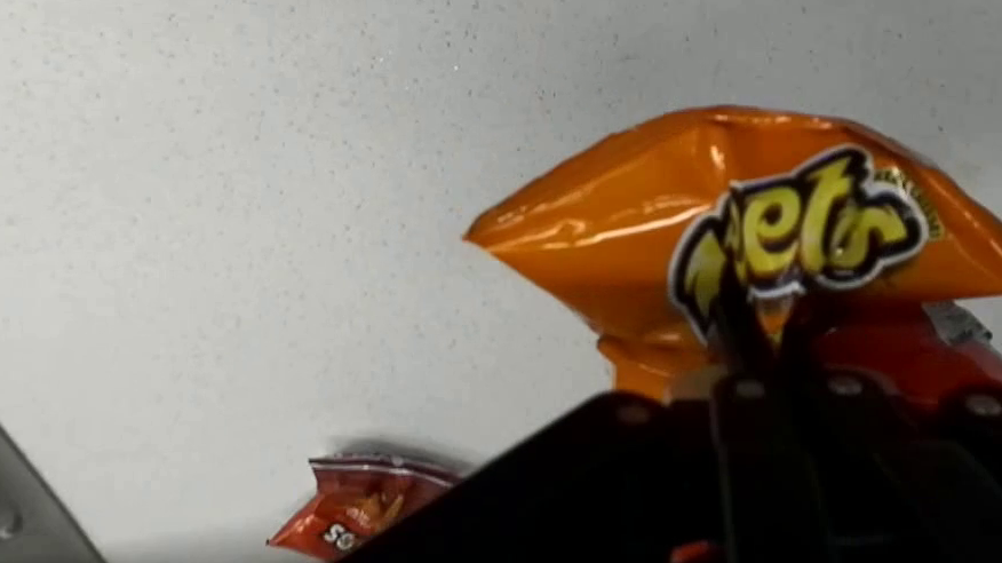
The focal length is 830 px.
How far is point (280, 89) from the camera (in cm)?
52.9
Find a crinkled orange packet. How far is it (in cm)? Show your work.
Position in the image: (786, 197)
Edge pixels: (720, 106), (781, 323)
Apparent size = √((781 - 720)² + (323 - 106)²) = 225 px
True size ≈ 4.0 cm
Distance = focal length × true size / apparent size = 830 × 4.0 / 225 = 14.8 cm
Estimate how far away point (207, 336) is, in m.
0.638
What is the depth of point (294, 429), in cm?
70.4
